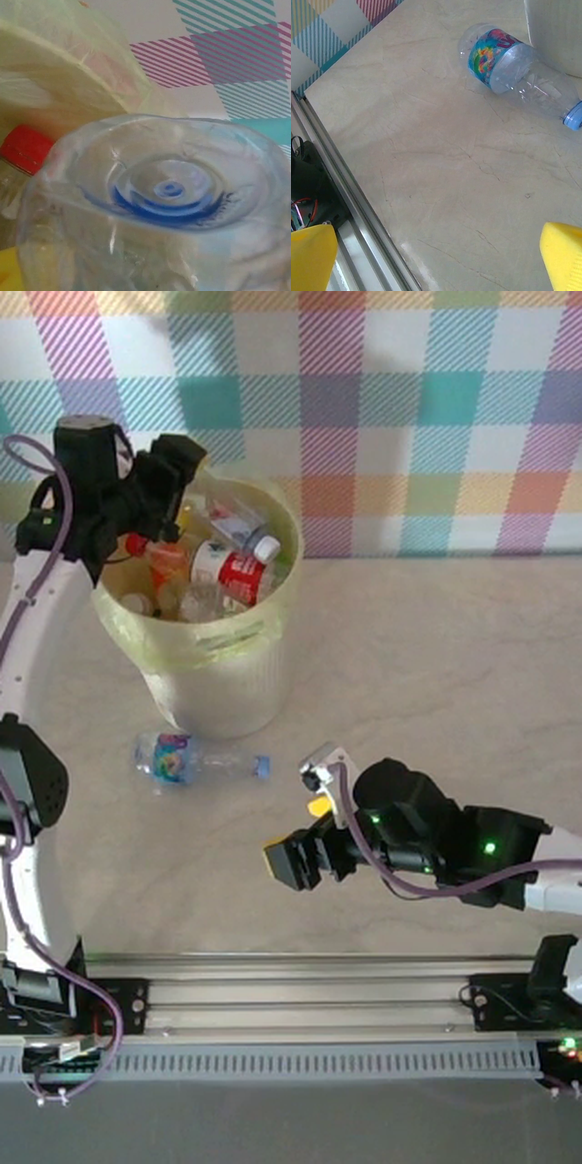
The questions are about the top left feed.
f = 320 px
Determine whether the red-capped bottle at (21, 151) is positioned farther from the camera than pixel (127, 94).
yep
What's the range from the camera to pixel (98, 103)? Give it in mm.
The camera is 137 mm from pixel (98, 103).
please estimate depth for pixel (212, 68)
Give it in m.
Its depth is about 0.356 m.
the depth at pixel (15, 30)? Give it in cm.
9.0 cm or so.
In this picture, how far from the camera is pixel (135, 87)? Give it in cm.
Pixel (135, 87) sits about 13.5 cm away.
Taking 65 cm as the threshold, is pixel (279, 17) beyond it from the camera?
nope
